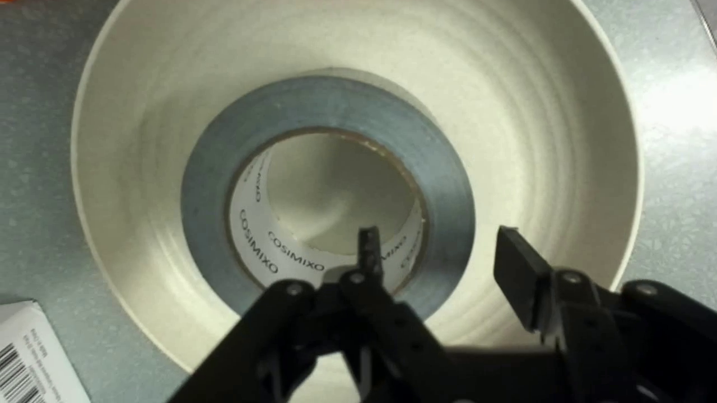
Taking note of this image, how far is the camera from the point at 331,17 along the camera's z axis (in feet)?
0.61

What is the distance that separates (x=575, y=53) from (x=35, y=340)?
33.7 cm

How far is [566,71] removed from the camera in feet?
0.59

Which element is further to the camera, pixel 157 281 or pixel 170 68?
pixel 157 281

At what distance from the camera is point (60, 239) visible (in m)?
0.24

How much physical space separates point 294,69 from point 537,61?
4.35 inches

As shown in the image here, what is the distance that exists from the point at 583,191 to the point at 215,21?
0.624 feet

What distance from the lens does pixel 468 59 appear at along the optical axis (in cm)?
18.9

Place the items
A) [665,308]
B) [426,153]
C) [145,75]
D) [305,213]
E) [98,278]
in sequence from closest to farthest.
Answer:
1. [665,308]
2. [426,153]
3. [145,75]
4. [305,213]
5. [98,278]

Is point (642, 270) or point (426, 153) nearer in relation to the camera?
point (426, 153)

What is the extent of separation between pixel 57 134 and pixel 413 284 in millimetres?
202

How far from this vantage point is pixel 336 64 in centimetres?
19.4

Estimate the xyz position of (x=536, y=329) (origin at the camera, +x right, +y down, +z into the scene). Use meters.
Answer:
(0.058, 0.041, 0.135)

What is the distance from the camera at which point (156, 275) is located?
0.22 m

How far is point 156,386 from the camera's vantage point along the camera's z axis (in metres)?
0.28

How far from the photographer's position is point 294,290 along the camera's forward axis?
11.5cm

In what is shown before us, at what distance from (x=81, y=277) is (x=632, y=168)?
302 mm

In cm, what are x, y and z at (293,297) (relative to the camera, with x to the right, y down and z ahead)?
(-1.8, 2.6, 11.3)

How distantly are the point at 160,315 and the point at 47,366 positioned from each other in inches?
4.31

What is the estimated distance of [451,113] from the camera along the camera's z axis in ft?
0.65

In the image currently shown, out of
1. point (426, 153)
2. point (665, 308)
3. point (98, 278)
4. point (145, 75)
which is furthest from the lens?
point (98, 278)

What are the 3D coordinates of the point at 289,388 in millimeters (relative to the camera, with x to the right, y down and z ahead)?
(-19, 50, 110)

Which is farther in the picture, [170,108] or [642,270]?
[642,270]
